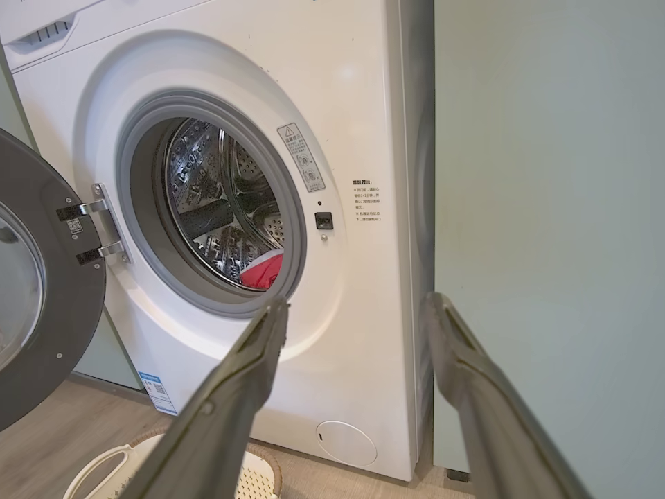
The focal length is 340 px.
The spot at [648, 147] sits 0.269 meters from the camera.
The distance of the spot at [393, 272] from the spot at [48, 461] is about 0.926 meters.
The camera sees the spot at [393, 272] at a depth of 0.404 meters.
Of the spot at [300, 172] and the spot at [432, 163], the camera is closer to the spot at [432, 163].
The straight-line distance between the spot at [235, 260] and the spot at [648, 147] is 0.696 meters.
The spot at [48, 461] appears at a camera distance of 0.767 meters.
